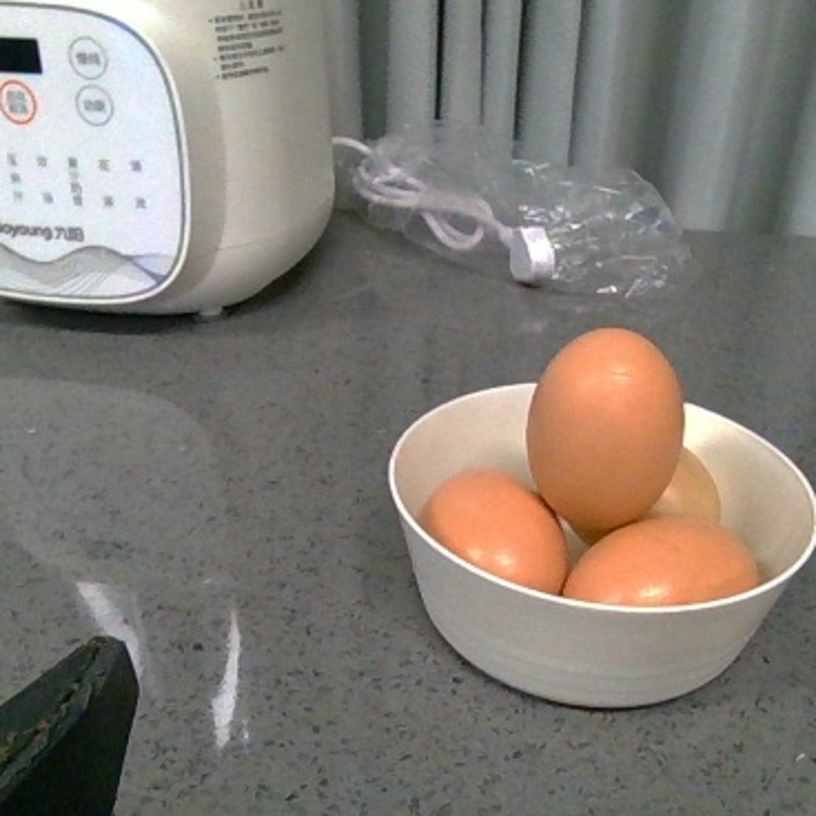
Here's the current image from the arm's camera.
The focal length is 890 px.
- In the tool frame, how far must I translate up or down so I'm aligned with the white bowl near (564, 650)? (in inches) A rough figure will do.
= down by 3
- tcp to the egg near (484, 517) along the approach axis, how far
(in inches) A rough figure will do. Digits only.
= 5
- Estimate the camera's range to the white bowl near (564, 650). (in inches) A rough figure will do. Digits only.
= 9
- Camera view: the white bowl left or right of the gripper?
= right
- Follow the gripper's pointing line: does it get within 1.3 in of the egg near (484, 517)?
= no
